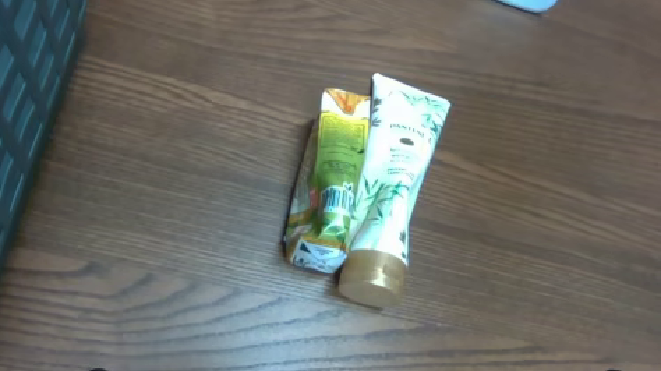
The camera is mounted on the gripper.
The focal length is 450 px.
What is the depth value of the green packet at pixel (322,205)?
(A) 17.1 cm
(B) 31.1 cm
B
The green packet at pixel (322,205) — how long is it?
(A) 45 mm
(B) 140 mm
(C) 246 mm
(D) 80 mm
B
